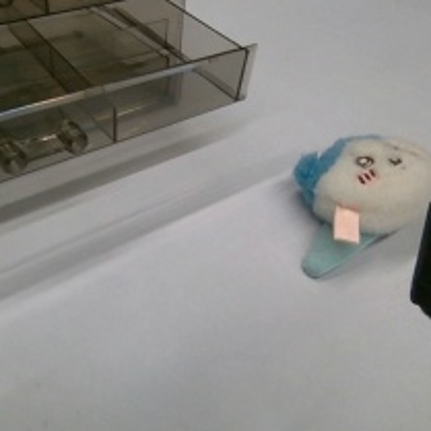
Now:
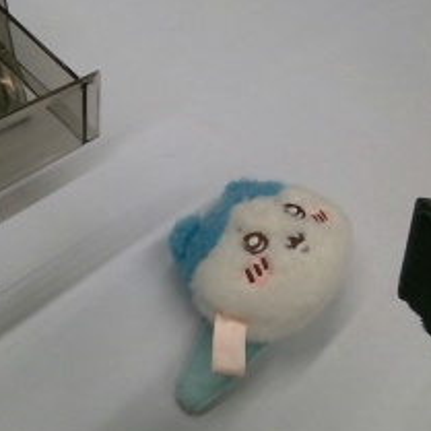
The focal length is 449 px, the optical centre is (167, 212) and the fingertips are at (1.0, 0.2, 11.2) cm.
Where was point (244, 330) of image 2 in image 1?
[357, 217]
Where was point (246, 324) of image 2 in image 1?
[359, 213]
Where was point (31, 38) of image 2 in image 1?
[201, 23]
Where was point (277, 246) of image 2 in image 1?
[381, 163]
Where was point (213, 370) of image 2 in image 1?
[335, 239]
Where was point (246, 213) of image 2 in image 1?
[357, 145]
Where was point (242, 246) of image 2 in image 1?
[355, 163]
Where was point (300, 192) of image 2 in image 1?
[396, 140]
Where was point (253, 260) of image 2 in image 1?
[364, 171]
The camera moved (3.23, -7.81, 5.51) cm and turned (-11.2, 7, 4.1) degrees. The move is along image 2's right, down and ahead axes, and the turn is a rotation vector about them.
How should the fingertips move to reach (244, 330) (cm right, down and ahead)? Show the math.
Match in image 1: (357, 217)
Lens distortion: small
With the camera's turn undone = (357, 217) rotated by (11.2, -7, -4.1) degrees = (295, 118)
Parallax in y = 118 − 330 = -212 px
Pixels from centre = 118 − 212 = -94 px
Depth = (focal length × move down − pixels from centre × move ahead) ÷ parallax = (449 × (-7.81) − (-94) × 5.51) ÷ (-212) = (-3506.69 − (-517.94)) ÷ (-212) = -2988.75 ÷ (-212) = 14.1 cm
Right of the camera = (x − centre x) × depth ÷ focal length = (244 − 167) × 14.1 ÷ 449 = 2.4 cm
Down from the camera = (y − centre y) × depth ÷ focal length = (330 − 212) × 14.1 ÷ 449 = 3.7 cm
Offset = (right, down, depth) − fingertips = (2.4, 3.7, 14.1) − (1.0, 0.2, 11.2) = (1.4, 3.5, 2.9) cm
Would the fingertips close on that exact spot? no
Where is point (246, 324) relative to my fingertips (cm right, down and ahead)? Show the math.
Match in image 1: (359, 213)
Lens distortion: small
With the camera's turn undone = (359, 213) rotated by (11.2, -7, -4.1) degrees = (297, 114)
Parallax in y = 114 − 324 = -210 px
Pixels from centre = 114 − 212 = -98 px
Depth = (focal length × move down − pixels from centre × move ahead) ÷ parallax = (449 × (-7.81) − (-98) × 5.51) ÷ (-210) = (-3506.69 − (-539.98)) ÷ (-210) = -2966.71 ÷ (-210) = 14.1 cm
Right of the camera = (x − centre x) × depth ÷ focal length = (246 − 167) × 14.1 ÷ 449 = 2.5 cm
Down from the camera = (y − centre y) × depth ÷ focal length = (324 − 212) × 14.1 ÷ 449 = 3.5 cm
Offset = (right, down, depth) − fingertips = (2.5, 3.5, 14.1) − (1.0, 0.2, 11.2) = (1.5, 3.3, 2.9) cm
Would the fingertips close on that exact spot? no
